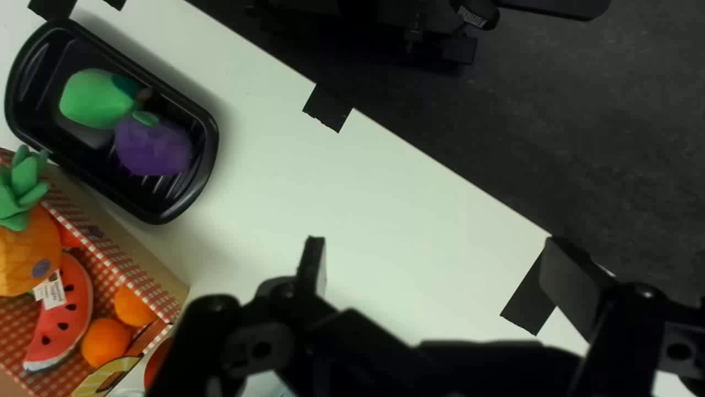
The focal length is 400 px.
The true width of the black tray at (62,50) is six inches.
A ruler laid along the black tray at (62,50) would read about ten inches.
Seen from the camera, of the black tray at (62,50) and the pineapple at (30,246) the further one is the black tray.
